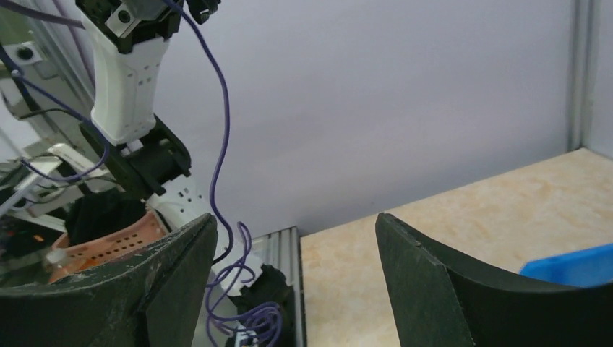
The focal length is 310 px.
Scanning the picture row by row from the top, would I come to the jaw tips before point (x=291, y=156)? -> No.
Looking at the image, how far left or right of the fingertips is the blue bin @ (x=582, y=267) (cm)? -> 35.1 cm right.
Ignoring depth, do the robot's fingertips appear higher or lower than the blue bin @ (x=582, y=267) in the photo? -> Higher.
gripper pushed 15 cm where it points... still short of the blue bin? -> No.
